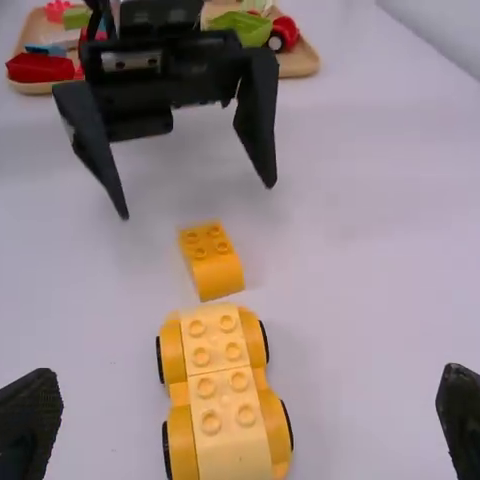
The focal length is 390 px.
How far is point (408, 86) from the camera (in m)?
0.49
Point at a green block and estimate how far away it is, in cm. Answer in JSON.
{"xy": [76, 17], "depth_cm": 51.8}
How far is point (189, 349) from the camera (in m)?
0.20
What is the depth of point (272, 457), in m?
0.18
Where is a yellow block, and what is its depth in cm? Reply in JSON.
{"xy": [209, 254], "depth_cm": 26.7}
